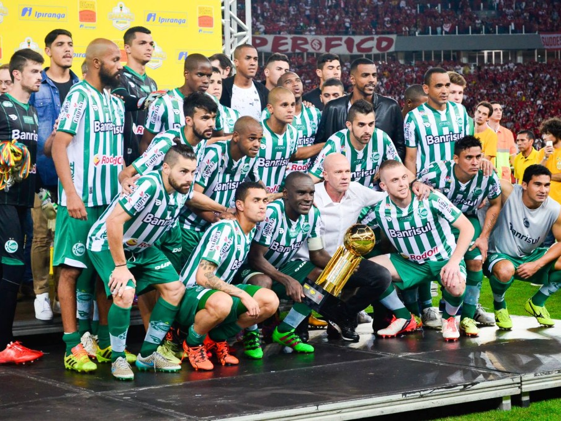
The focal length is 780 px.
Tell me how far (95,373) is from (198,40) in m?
6.02

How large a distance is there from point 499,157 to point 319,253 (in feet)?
22.7

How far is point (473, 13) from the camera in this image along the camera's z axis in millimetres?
35402

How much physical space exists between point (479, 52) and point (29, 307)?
3111cm

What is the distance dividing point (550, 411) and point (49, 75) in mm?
4448

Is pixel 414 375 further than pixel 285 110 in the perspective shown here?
No

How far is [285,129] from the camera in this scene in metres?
6.24

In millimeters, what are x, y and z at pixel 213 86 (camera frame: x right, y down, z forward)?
(-577, -1066, 6648)

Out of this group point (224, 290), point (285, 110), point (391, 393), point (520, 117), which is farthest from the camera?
point (520, 117)

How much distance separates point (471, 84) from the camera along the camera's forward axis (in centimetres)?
3206

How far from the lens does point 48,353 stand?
5.55 meters

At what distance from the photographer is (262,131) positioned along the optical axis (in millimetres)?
5569

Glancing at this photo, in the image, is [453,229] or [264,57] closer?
[453,229]

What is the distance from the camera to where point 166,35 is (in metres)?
9.77

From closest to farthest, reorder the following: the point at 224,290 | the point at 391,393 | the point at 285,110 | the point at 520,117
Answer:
the point at 391,393
the point at 224,290
the point at 285,110
the point at 520,117

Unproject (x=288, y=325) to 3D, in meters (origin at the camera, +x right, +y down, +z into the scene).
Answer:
(0.06, 0.84, 5.65)

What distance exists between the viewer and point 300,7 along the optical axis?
3618 centimetres

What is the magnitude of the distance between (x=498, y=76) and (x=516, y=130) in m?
4.81

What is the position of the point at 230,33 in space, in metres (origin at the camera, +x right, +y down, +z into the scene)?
(-0.71, -2.50, 10.98)

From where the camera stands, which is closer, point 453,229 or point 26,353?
point 26,353

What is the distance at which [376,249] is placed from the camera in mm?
6507

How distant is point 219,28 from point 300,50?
24485 mm

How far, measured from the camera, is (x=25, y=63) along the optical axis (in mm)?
5163
